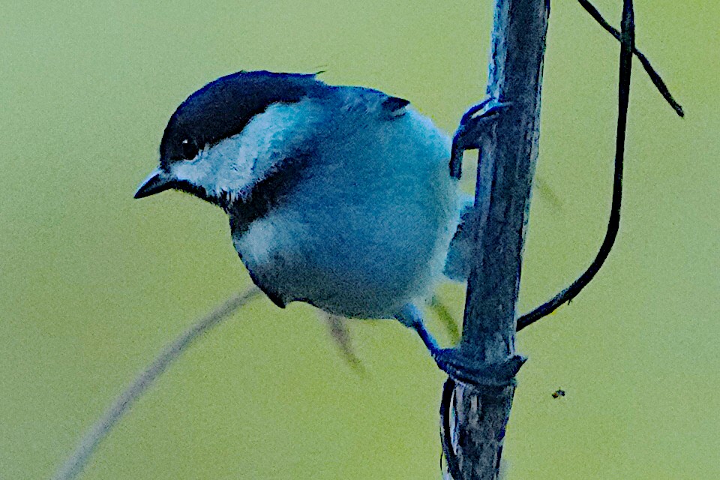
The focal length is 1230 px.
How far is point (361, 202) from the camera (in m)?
0.249
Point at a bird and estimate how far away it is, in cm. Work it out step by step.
Position in the image: (324, 190)
Endpoints: (177, 109), (465, 268)
Size in the image = sqrt((465 - 177)**2 + (268 - 109)**2) = 329 px
Actual size ~ 6.8 cm
Distance = focal length * actual size / size in the image = 1230 * 6.8 / 329 = 25.4 cm
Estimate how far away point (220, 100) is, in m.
0.247
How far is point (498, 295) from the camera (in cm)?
23.1
